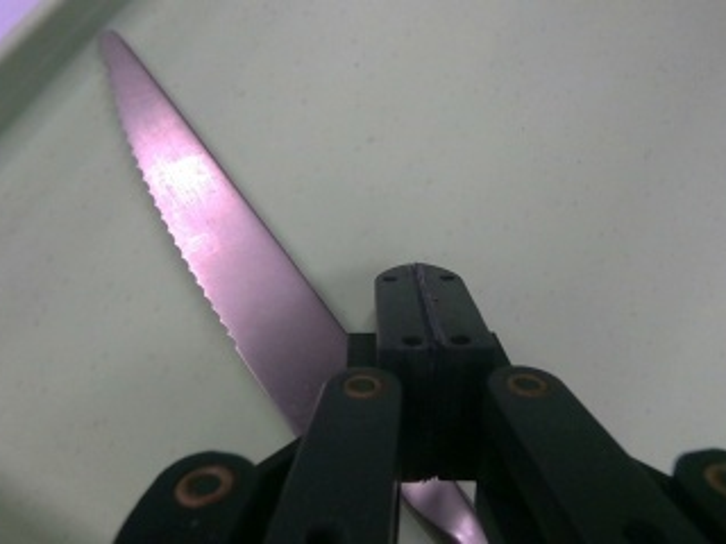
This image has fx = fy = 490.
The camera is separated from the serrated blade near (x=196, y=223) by 11.3 cm.
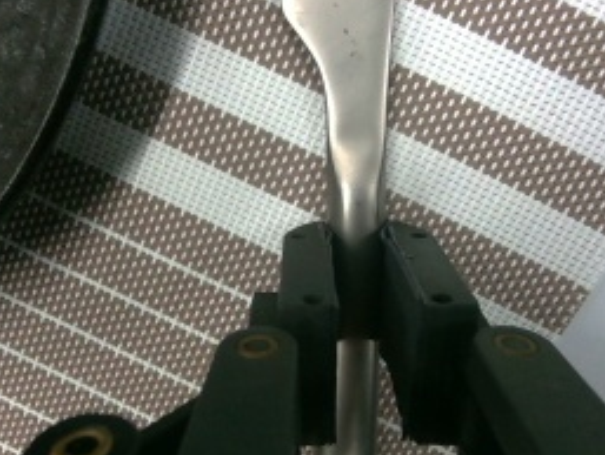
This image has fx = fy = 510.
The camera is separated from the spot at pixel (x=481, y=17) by 10.2 cm.
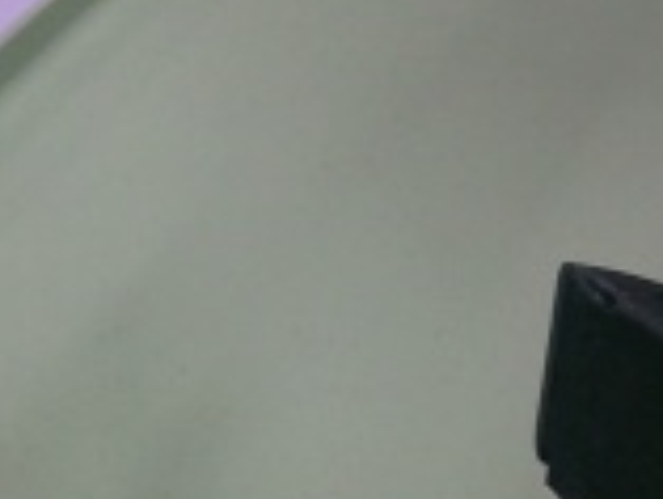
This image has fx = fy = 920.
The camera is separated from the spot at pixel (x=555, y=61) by 29.3 cm.
